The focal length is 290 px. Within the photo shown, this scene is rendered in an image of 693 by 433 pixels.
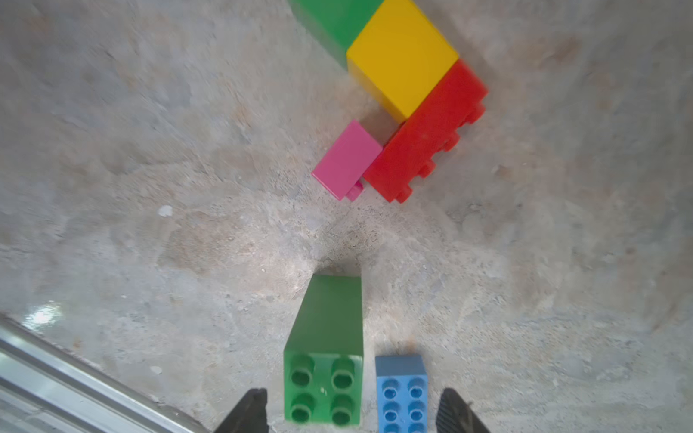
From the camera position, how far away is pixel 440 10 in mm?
158

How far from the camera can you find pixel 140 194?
18.2 cm

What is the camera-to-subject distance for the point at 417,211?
0.577 ft

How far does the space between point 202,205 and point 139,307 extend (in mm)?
83

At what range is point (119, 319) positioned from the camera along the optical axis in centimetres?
19.8

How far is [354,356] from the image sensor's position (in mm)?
111

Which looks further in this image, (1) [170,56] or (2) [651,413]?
(2) [651,413]

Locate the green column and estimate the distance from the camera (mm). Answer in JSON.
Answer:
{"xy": [326, 320], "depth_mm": 134}

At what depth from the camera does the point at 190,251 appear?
0.19 m

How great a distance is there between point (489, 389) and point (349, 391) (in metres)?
0.14

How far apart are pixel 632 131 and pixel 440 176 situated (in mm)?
108

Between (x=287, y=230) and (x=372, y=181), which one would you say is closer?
(x=372, y=181)

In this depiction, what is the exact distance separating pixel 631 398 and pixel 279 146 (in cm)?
28.5

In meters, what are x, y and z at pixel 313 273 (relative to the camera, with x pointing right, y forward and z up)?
(-0.021, 0.186, -0.035)

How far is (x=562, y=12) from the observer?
15.5cm

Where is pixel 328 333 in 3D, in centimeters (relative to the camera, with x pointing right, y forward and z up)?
(-0.8, 12.4, -4.8)

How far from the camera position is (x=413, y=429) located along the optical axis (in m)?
0.18

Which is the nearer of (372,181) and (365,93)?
(372,181)
